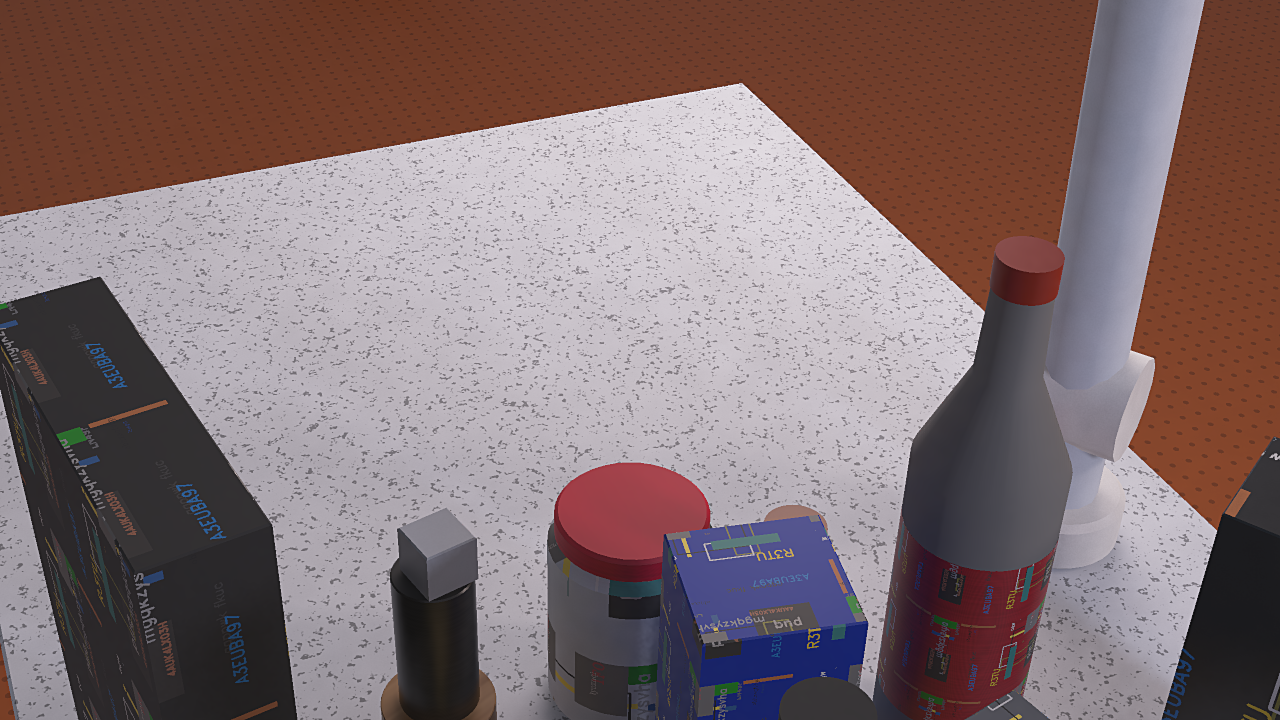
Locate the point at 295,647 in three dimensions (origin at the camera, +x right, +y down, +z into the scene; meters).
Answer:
(-0.193, 0.161, 0.962)

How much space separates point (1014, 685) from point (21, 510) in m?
0.600

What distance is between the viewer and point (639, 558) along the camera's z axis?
33.12 inches

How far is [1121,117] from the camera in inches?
33.71

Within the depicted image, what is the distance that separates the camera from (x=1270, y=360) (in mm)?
2683

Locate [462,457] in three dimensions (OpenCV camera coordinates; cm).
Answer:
(-11.4, 6.3, 110.3)

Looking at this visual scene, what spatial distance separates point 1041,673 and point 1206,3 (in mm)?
3164

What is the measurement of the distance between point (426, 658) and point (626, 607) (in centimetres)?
10.4

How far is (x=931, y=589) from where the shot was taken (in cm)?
82.3

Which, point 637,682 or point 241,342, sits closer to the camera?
point 637,682

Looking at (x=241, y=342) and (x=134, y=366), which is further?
(x=241, y=342)

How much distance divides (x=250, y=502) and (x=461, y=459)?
0.481 m

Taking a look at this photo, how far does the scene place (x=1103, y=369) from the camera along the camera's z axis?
960 millimetres

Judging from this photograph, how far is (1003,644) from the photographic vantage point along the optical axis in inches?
32.83

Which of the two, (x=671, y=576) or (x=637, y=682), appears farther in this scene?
(x=637, y=682)

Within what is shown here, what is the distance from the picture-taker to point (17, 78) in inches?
131.75

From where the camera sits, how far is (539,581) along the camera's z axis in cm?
101.1
